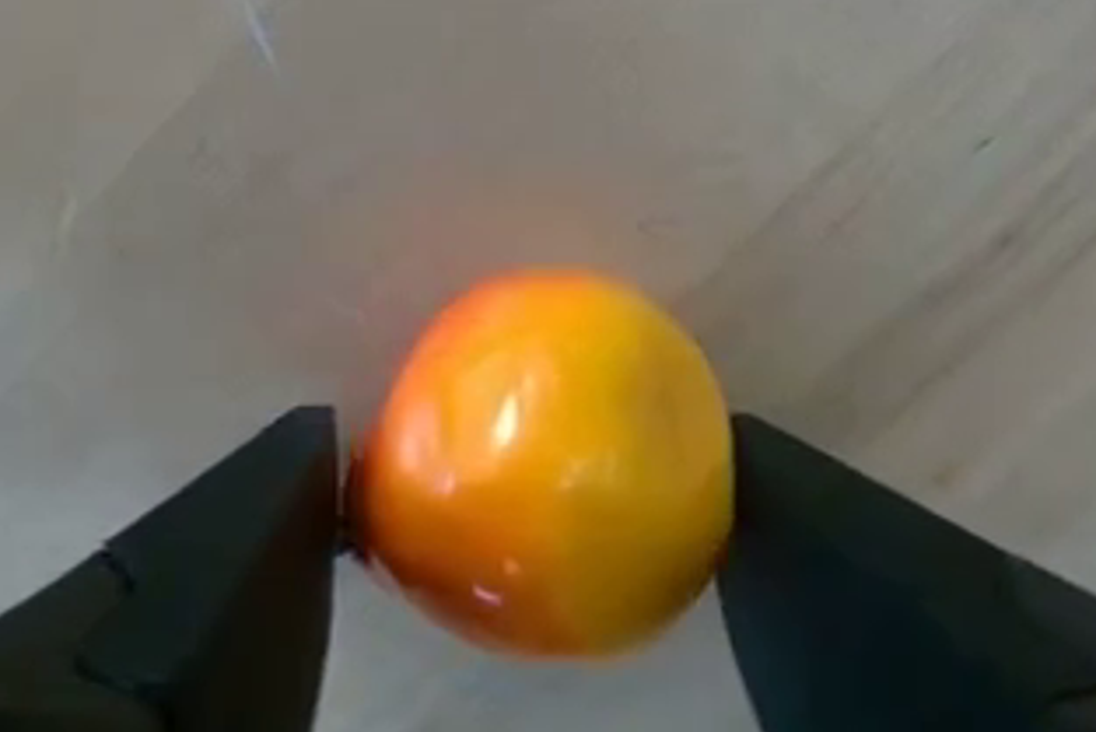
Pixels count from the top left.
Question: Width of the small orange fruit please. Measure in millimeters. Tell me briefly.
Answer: The real-world width of the small orange fruit is close to 29 mm.

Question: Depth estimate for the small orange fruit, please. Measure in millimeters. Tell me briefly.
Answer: From the lens, the small orange fruit is about 83 mm away.

